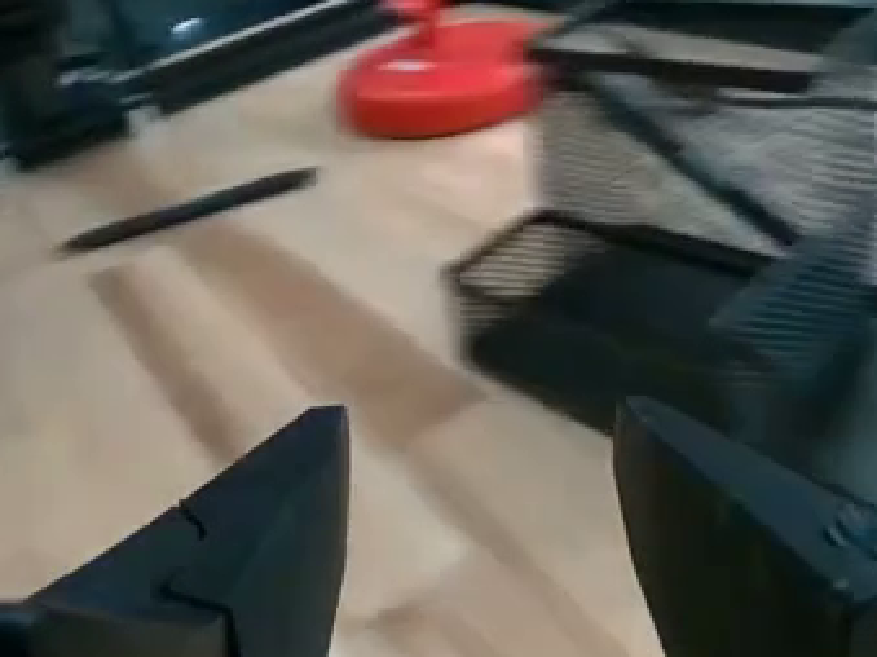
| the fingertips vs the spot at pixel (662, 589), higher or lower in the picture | higher |
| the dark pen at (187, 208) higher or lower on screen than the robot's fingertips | higher |
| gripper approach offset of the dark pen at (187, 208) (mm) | 356 |
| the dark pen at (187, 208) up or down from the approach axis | down |
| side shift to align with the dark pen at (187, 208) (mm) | left by 137 |
